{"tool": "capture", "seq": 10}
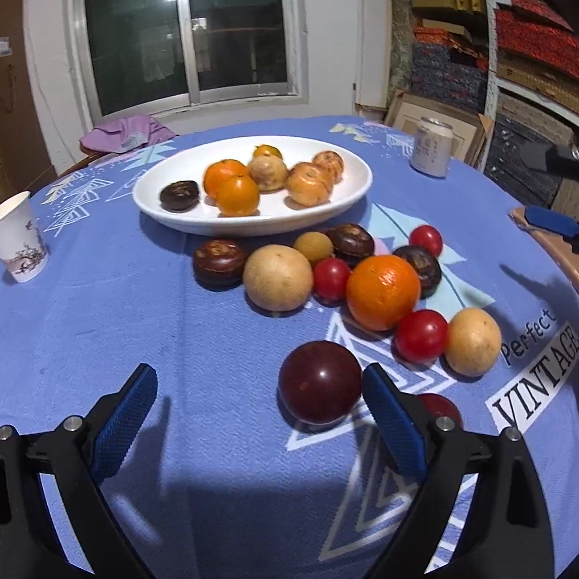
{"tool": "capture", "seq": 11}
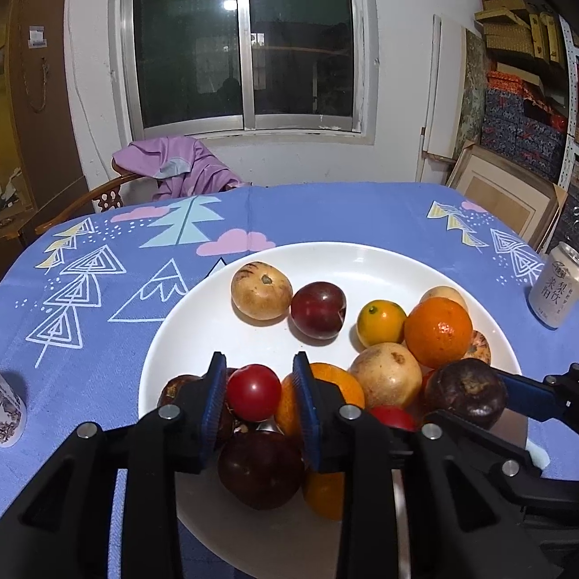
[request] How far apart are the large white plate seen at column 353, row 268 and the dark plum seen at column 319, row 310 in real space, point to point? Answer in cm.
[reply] 8.1 centimetres
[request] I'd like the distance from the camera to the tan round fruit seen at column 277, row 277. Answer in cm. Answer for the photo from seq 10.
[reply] 16.1 centimetres
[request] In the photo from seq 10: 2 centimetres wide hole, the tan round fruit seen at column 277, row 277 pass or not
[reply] Nope
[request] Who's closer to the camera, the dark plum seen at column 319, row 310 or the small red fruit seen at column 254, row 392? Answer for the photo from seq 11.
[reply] The small red fruit
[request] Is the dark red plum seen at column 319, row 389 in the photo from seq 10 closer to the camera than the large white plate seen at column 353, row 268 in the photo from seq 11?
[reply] Yep
